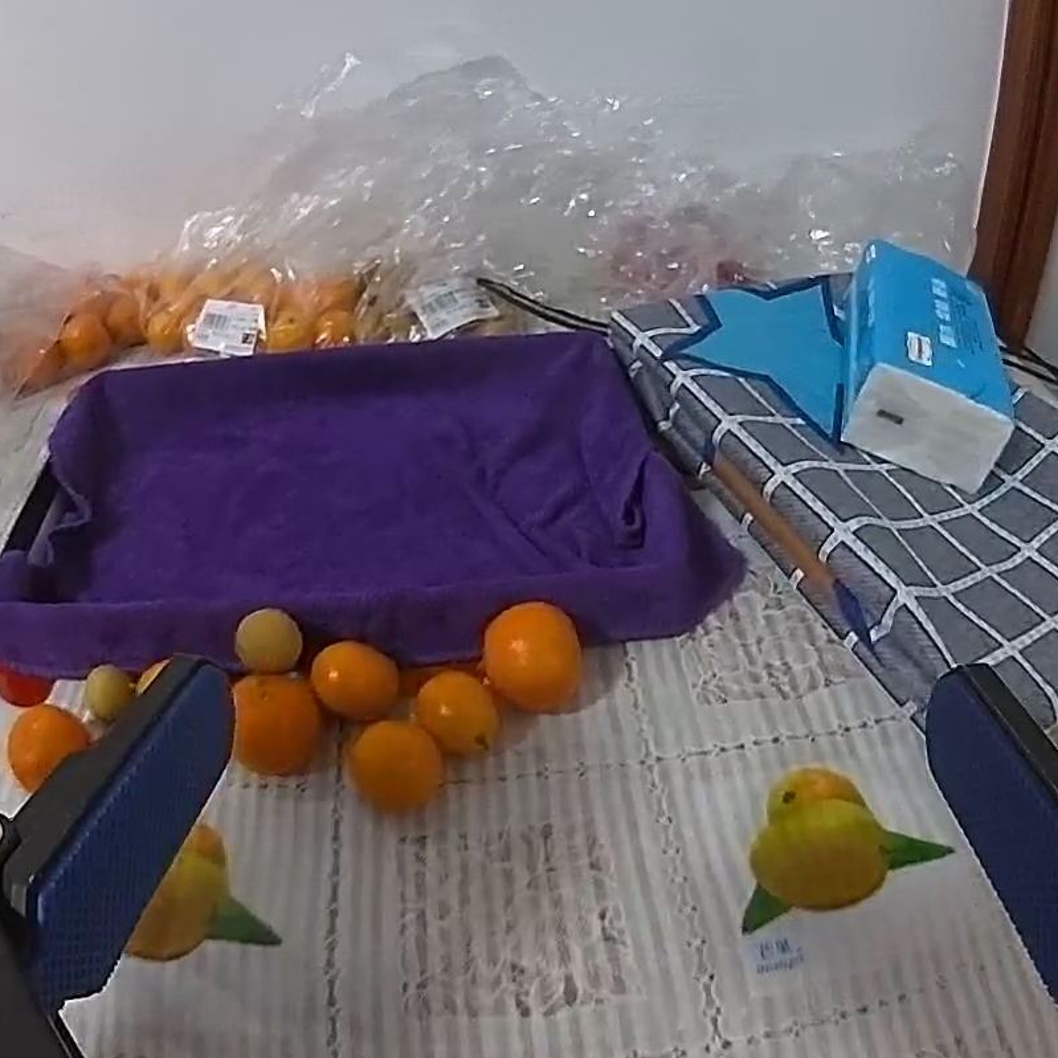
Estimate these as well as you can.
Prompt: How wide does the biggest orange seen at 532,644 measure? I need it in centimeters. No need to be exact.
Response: About 4 centimeters.

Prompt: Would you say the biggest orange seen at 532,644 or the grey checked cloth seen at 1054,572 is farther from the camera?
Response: The grey checked cloth.

